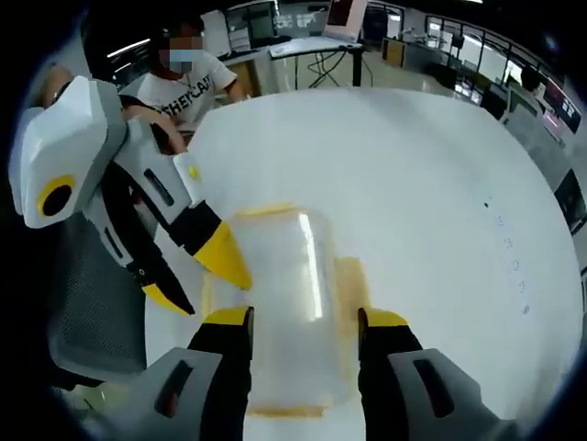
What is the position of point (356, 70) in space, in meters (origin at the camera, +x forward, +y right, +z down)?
(0.580, 0.223, -0.615)

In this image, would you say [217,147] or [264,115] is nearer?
[217,147]

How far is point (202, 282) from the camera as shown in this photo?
219 millimetres

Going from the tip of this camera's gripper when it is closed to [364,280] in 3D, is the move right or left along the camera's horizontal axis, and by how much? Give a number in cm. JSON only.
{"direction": "right", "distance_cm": 5.9}

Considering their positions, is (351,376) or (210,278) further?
(210,278)

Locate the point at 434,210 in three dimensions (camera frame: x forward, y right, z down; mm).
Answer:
(236, 195, -19)

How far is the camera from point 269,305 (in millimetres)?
198

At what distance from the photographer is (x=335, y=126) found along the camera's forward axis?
1.182 ft

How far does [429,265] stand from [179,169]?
26.2 centimetres

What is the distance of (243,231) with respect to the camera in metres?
0.251

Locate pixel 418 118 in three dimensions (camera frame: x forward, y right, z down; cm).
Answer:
(37.3, 29.6, -26.3)

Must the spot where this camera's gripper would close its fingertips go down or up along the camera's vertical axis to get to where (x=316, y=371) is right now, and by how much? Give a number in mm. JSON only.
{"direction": "down", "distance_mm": 95}

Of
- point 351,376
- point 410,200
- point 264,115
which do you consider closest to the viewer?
point 351,376

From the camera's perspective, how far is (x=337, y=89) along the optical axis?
1.579ft

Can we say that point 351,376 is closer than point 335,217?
Yes

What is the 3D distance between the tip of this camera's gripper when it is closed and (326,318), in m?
0.074

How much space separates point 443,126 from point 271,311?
55.6 centimetres

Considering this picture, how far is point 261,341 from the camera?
0.178 meters

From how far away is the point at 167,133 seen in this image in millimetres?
93

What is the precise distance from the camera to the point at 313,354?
0.167m

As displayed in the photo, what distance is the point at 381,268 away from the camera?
0.206 m

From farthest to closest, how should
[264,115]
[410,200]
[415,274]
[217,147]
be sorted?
[264,115] → [217,147] → [410,200] → [415,274]

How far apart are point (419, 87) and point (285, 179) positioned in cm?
371.1

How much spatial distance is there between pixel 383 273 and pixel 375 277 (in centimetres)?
1.1

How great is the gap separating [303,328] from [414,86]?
148.89 inches

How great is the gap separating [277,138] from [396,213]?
259 millimetres

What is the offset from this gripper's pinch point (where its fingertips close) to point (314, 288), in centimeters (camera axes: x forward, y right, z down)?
(7.6, 0.3, 1.6)
